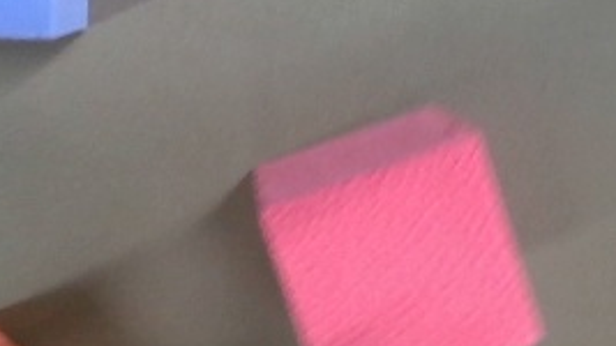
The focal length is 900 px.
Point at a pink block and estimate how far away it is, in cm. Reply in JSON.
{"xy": [386, 229], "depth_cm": 23.2}
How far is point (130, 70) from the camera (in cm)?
28.0
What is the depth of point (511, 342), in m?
0.238
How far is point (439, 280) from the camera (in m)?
0.234
